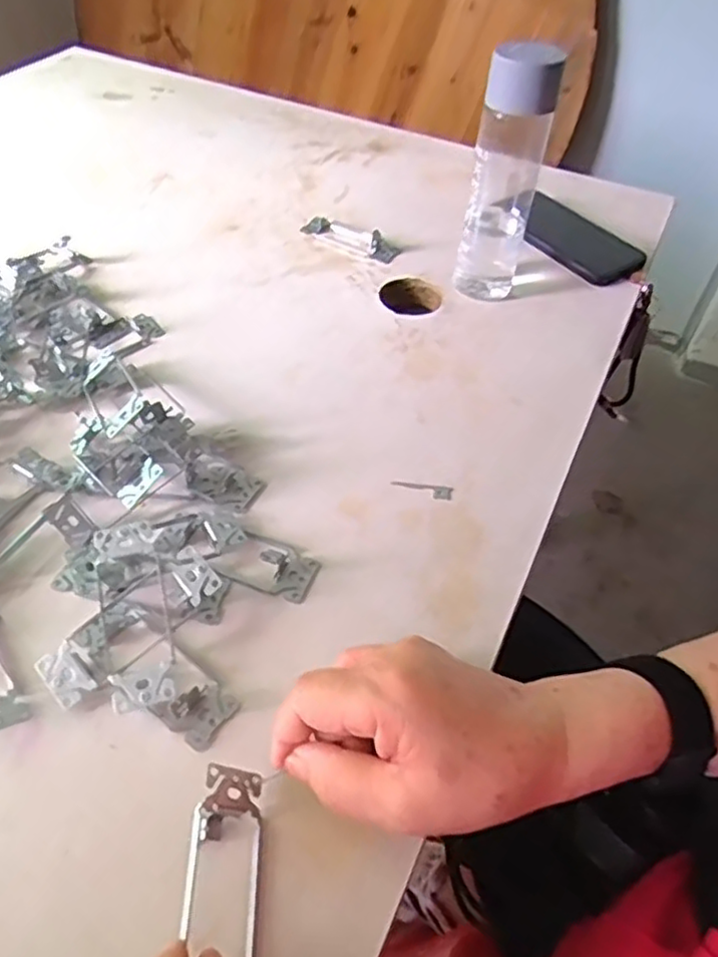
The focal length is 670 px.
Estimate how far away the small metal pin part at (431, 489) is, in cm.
48.5
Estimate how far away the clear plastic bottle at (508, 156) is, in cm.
57.3
